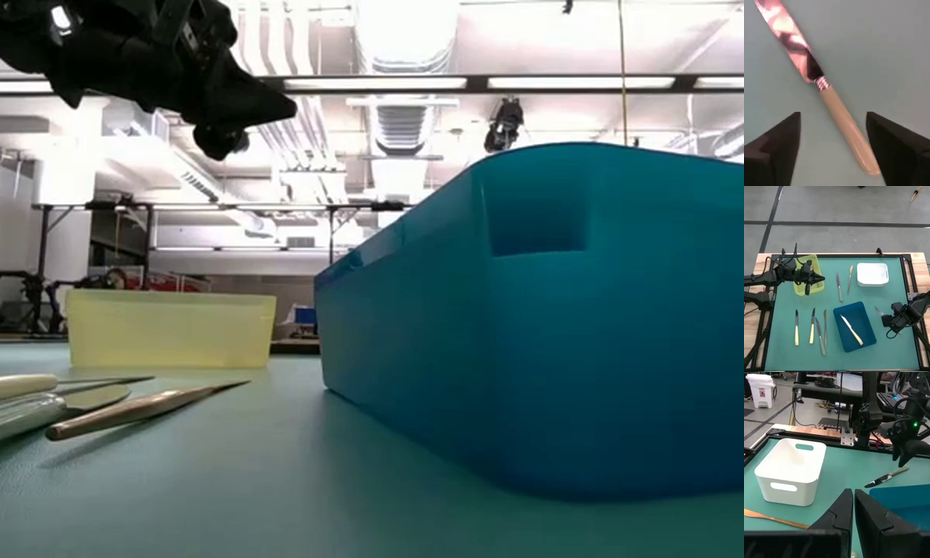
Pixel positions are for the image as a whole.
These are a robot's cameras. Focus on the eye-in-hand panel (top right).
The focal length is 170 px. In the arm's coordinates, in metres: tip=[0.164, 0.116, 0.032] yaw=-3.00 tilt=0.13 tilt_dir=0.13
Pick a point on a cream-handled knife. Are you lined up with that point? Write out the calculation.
Cream-handled knife: at (818, 85)
Going straight down, the gripper lands at: (839, 94)
Offset right in the image ≈ -0.019 m
Offset up in the image ≈ 0.009 m
Image right, in the arm's axes = (cos(yaw), sin(yaw)) = (cos(-3.00), sin(-3.00)) = (-0.990, -0.141)
Image up, in the arm's axes = (-sin(yaw), cos(yaw)) = (0.141, -0.990)
Move = offset right * image right + offset up * image up = -0.019 * (-0.990, -0.141) + 0.009 * (0.141, -0.990) = (0.020, -0.006) m
Target = tip + move = (0.164, 0.116) + (0.020, -0.006) = (0.184, 0.110) m
Length of the move = sqrt(0.020^2 + (-0.006)^2) = 0.021 m
Lined up (within 0.02 m)? 0.021 >= 0.02, so no
